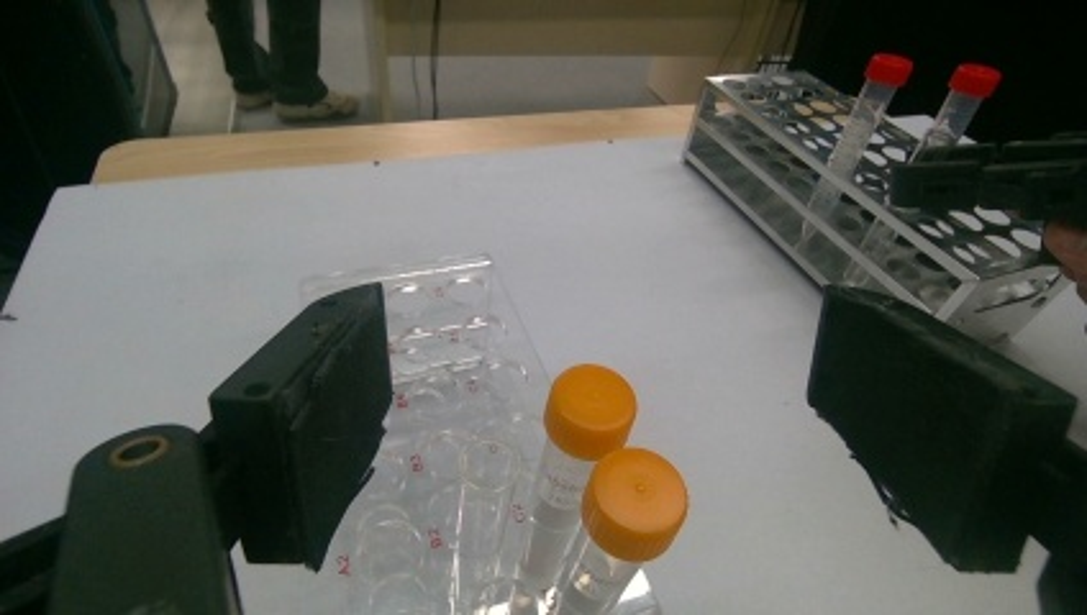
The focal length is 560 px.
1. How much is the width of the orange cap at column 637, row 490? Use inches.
0.8
